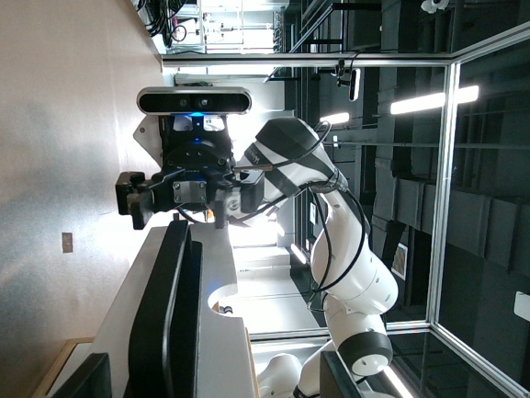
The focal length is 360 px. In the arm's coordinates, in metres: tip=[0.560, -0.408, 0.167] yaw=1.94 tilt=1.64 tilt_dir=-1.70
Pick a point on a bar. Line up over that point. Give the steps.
Bar: pixel (167, 349)
Going straight down, the gripper lands at: (193, 361)
Error right in the picture ≈ 0.012 m, ignoring height (the point only appears left of the landing spot because of the viewpoint)
Error up in the picture ≈ -0.025 m, ignoring height (the point only appears above the landing spot because of the viewpoint)
Picture right, in the arm's axes = (cos(yaw), sin(yaw)) = (cos(1.94), sin(1.94)) = (-0.361, 0.933)
Picture up, in the arm's axes = (-sin(yaw), cos(yaw)) = (-0.933, -0.361)
Move = error right · picture right + error up · picture up = 0.012 · (-0.361, 0.933) + (-0.025) · (-0.933, -0.361) = (0.019, 0.020) m
Goal = tip + move = (0.560, -0.408) + (0.019, 0.020) = (0.579, -0.388) m
Length of the move = √(0.019² + 0.020²) = 0.028 m
Lined up to begin with (within 0.02 m)? 0.028 ≥ 0.02, so no
